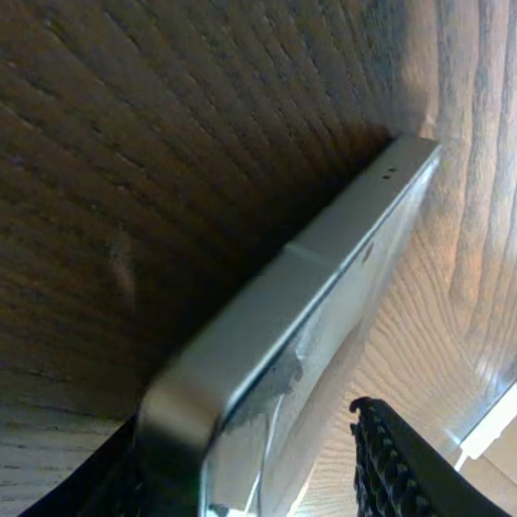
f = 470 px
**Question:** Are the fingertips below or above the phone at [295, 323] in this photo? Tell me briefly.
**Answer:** The fingertips appear below the phone at [295, 323] in the photo.

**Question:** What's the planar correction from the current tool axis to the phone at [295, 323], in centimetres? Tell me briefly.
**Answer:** 0.4 cm right and 3.4 cm up.

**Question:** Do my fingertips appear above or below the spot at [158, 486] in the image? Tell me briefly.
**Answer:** In the image, the fingertips are above the spot at [158, 486].

